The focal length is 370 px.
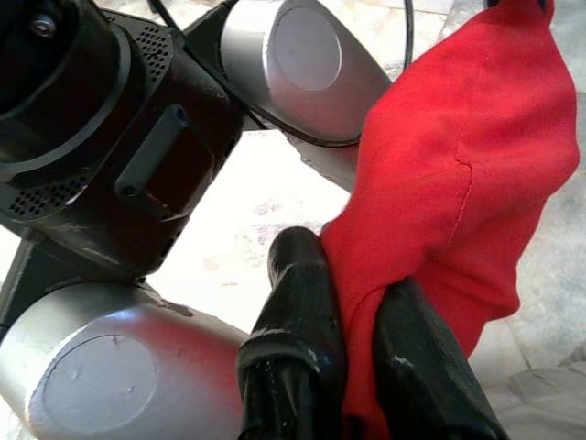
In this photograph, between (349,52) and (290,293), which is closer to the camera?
(290,293)

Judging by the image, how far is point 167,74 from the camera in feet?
0.625

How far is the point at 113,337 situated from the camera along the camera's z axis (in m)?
0.196

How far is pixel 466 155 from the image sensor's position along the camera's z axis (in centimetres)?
8.8

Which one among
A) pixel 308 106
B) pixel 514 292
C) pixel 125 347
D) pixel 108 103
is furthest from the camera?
pixel 308 106

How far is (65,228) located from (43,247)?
33 millimetres

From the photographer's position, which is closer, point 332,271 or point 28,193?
point 332,271

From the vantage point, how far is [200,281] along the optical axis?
895mm

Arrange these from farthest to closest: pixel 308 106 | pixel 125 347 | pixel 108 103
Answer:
1. pixel 308 106
2. pixel 125 347
3. pixel 108 103

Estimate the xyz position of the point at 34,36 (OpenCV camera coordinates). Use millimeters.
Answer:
(-97, -68, 140)

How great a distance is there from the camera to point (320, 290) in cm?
6.5

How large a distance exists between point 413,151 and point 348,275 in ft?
0.115

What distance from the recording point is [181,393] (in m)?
0.210

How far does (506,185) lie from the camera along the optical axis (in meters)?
0.089

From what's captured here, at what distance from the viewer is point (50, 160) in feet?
0.541

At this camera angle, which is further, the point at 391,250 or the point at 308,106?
the point at 308,106

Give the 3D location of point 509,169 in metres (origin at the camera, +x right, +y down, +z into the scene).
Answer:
(0.054, -0.012, 0.092)

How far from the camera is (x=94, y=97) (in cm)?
16.5

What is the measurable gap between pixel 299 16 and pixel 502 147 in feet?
0.610

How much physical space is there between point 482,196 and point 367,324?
0.137 ft

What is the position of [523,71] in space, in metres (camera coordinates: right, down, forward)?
(0.075, -0.047, 0.121)

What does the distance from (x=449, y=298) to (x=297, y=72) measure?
0.624 feet

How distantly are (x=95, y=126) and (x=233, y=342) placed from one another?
15.1cm
